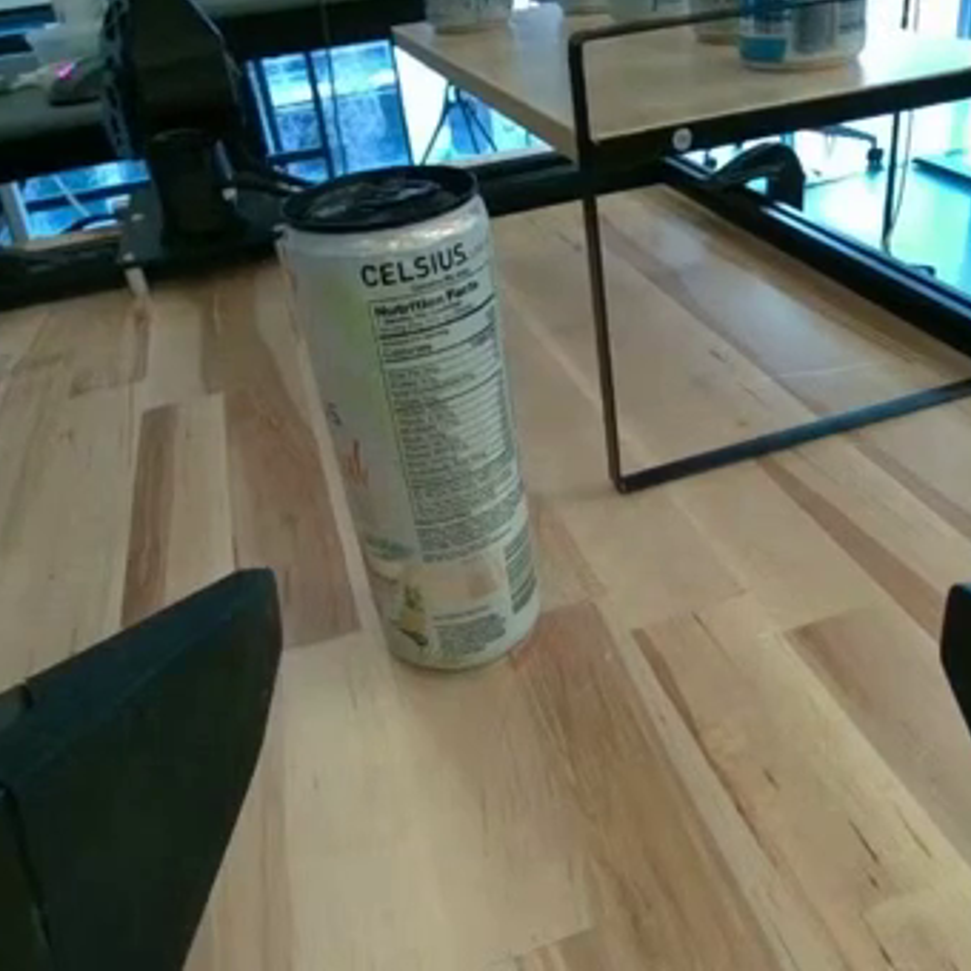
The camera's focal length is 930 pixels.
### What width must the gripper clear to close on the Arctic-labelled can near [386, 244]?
5.3 cm

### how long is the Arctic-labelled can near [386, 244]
15.8 cm

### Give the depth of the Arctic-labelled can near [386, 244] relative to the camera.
23.4 cm

